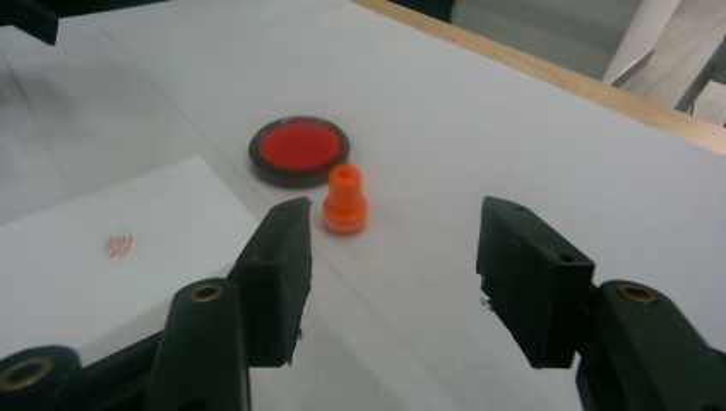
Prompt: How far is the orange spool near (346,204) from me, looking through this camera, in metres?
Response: The depth is 0.205 metres.

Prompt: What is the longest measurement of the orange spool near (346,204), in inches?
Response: That's around 1.5 inches.

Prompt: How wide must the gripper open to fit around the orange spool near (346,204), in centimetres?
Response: Approximately 2.2 centimetres.

